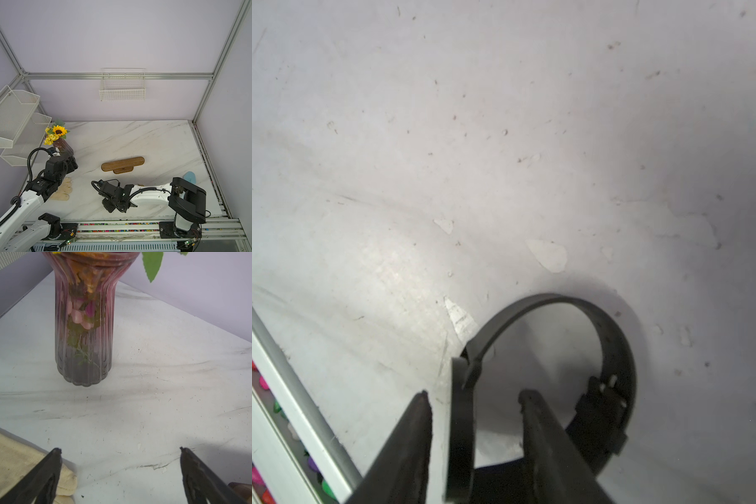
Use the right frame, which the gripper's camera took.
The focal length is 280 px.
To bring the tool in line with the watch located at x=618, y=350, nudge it right.
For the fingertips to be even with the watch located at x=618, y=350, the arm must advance 0.7 in.
